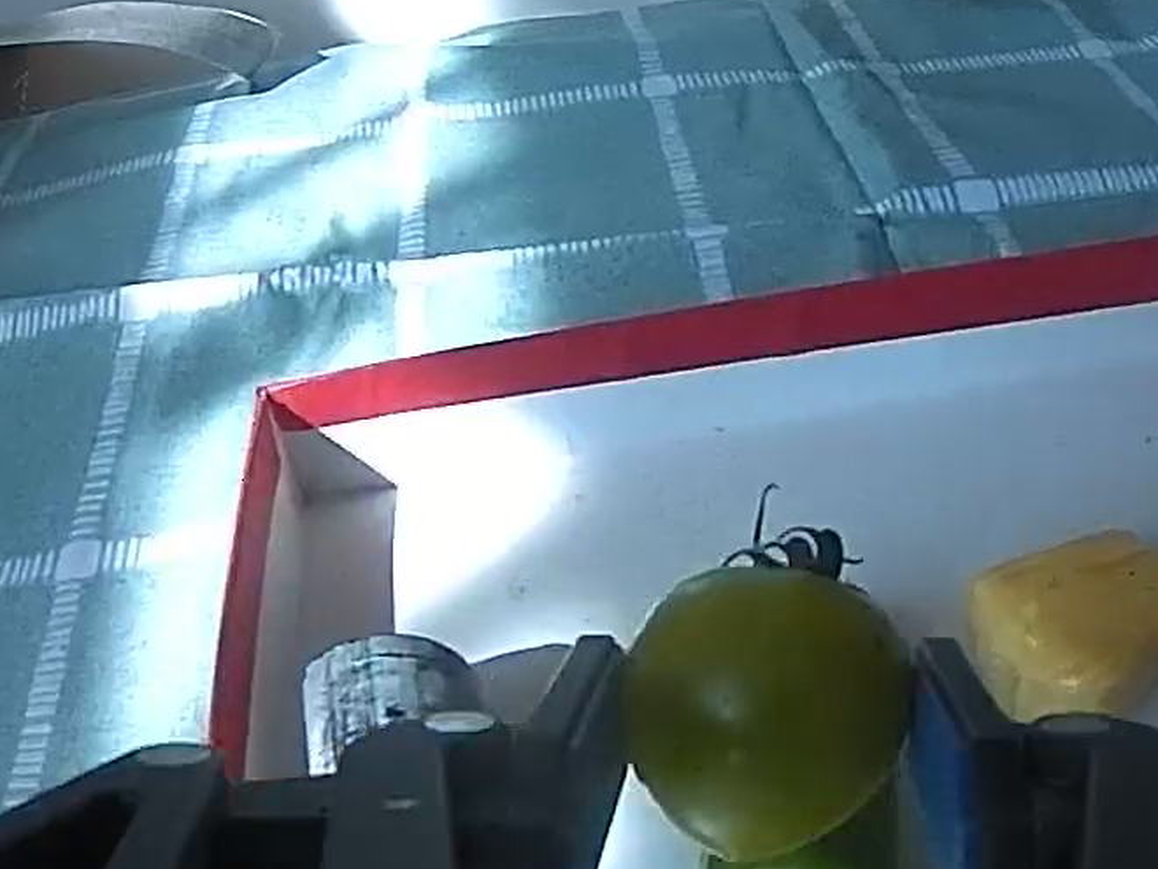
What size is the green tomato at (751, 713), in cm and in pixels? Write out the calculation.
Real size ≈ 3.2 cm
Endpoints: (660, 805), (867, 598)
Apparent size = √((867 − 660)² + (805 − 598)²) = 293 px
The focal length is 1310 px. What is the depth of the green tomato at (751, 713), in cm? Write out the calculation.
Depth = focal length × real size ÷ apparent size = 1310 × 3.2 ÷ 293 = 14.3 cm
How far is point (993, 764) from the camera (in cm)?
10.2
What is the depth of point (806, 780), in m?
0.132
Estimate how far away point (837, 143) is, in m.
0.452
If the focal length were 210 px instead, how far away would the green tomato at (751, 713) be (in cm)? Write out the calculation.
Depth = focal length × real size ÷ apparent size = 210 × 3.2 ÷ 293 = 2.3 cm
